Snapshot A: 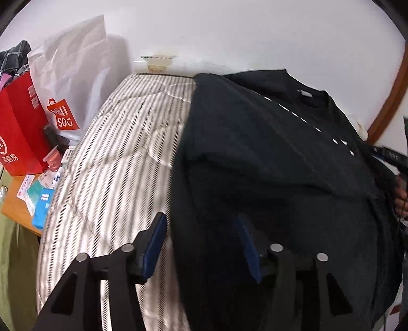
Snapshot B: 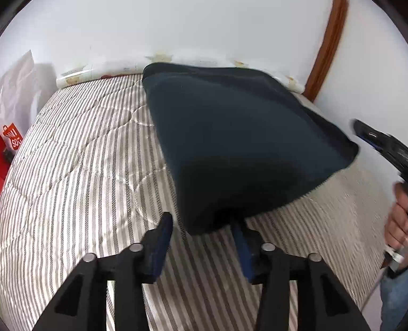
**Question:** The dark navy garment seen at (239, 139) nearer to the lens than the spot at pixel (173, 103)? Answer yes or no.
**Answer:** Yes.

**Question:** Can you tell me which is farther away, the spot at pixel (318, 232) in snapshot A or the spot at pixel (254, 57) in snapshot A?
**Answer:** The spot at pixel (254, 57) in snapshot A.

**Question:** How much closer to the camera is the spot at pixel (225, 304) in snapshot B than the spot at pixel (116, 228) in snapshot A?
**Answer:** 24mm.

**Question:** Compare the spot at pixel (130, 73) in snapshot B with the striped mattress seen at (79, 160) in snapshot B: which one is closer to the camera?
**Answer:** The striped mattress seen at (79, 160) in snapshot B.

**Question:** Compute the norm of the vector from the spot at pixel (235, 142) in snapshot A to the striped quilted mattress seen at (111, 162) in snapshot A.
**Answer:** 140mm.

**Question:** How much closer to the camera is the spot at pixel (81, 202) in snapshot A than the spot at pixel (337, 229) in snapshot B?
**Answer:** 34mm.

